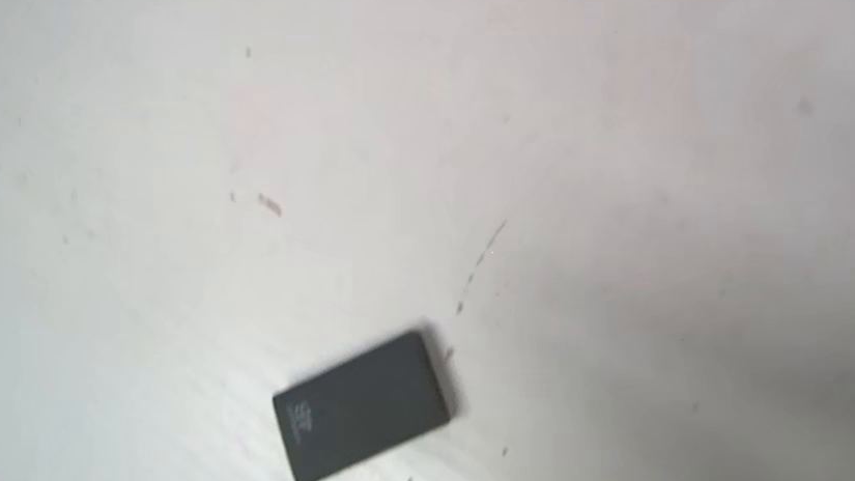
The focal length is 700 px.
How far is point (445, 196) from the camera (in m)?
0.202
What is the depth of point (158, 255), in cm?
22.4
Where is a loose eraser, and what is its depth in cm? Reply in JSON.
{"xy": [366, 407], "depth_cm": 18.8}
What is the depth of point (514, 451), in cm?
18.5
